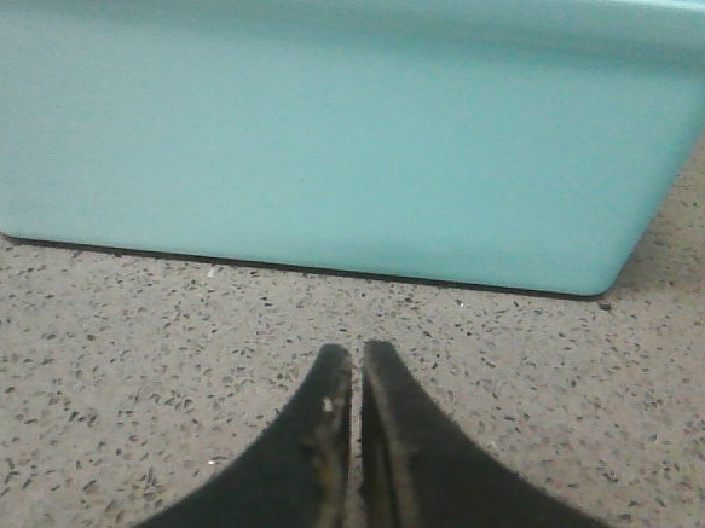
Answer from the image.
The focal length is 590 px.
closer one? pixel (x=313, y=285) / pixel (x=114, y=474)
Pixel (x=114, y=474) sits closer.
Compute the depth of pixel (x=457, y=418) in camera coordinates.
Its depth is about 172 millimeters.
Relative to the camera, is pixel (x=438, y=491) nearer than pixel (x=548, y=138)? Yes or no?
Yes.
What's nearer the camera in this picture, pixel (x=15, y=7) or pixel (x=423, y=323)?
Pixel (x=15, y=7).
